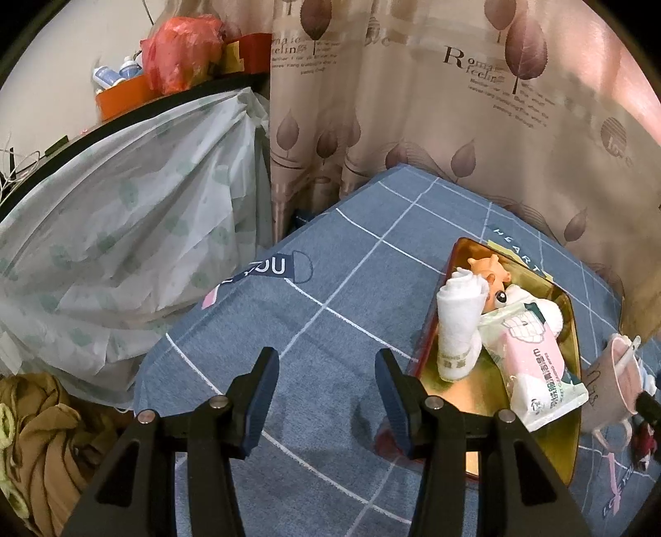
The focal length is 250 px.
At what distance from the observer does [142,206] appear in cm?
42.3

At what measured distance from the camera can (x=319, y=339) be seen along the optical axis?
0.714ft

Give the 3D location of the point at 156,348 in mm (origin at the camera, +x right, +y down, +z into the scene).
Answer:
(-155, 58, 191)

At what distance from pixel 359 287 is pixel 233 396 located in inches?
7.73

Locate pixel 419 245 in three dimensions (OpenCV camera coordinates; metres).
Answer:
(0.123, -0.052, 0.312)

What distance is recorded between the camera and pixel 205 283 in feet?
2.00

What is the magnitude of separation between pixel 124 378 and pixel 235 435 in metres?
0.74

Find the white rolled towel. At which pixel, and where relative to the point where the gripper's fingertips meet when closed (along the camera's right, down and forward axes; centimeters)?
[457,326], offset (9.1, -0.6, 2.6)

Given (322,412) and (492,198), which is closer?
(322,412)

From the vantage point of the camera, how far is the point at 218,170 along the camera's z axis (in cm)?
52.3

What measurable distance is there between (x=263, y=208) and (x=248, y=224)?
0.06 meters

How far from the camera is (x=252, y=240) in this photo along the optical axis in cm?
74.4

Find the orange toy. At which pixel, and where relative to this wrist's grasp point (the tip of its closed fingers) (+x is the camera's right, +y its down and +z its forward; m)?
(490, 273), offset (0.167, -0.046, 0.087)

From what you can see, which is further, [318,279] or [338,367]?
[318,279]

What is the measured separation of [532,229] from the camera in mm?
374

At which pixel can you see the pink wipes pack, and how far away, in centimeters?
(533, 368), 14.5 centimeters

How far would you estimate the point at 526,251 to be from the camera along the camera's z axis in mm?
327

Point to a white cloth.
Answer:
(550,314)

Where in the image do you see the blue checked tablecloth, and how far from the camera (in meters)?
(331, 298), 0.248 meters

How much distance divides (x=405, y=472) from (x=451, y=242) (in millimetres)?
294

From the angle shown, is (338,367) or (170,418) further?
(338,367)

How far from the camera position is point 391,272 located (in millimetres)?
278
